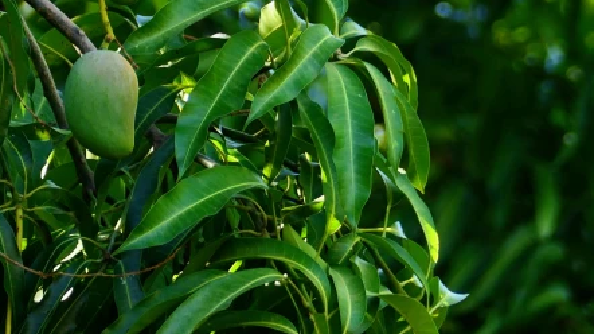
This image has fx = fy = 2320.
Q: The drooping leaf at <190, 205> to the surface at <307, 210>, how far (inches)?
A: around 8.0 inches
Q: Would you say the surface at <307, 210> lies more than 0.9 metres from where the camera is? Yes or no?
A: yes
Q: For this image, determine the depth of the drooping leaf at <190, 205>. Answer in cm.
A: around 194.9 centimetres
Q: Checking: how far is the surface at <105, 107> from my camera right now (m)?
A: around 2.004 metres
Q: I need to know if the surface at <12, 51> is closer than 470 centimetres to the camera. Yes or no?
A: yes
